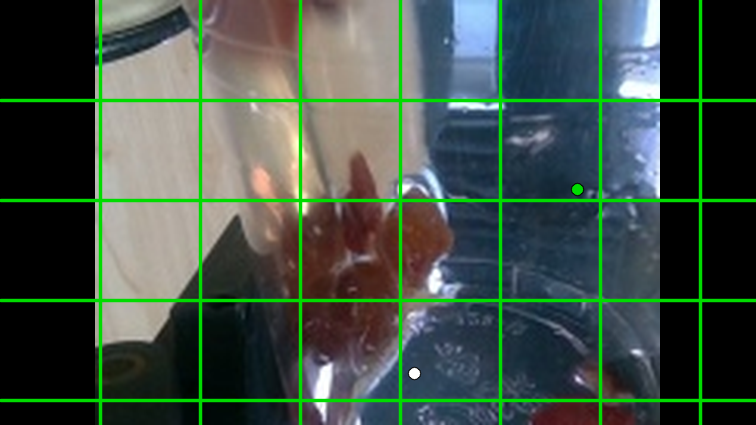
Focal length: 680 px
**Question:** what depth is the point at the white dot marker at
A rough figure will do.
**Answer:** That's 7 cm.

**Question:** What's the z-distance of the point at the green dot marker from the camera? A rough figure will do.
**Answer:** Somewhere near 6 cm.

